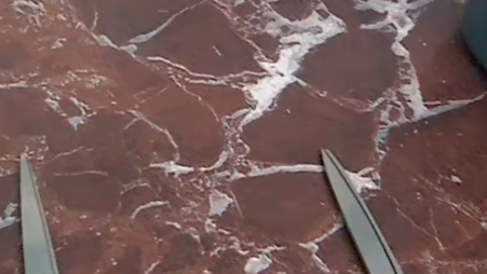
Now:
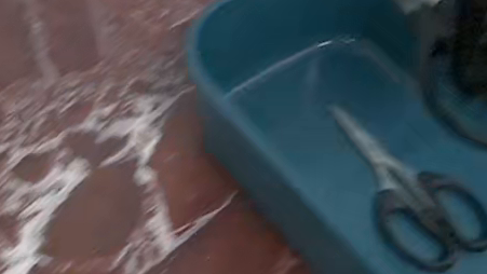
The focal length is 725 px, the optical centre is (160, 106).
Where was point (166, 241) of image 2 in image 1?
[419, 107]
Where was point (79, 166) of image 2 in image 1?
[336, 21]
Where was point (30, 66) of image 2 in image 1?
out of view
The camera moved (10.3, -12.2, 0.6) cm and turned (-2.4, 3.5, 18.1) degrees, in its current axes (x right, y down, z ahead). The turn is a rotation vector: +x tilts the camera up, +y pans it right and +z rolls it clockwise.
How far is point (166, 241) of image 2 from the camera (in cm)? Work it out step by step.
Match in image 1: (419, 107)
Lens distortion: small, but non-square pixels can throw off triangulation
Estimated depth ≈ 38.9 cm
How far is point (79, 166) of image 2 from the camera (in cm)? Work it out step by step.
Match in image 1: (336, 21)
Lens distortion: small, but non-square pixels can throw off triangulation
Estimated depth ≈ 42.1 cm
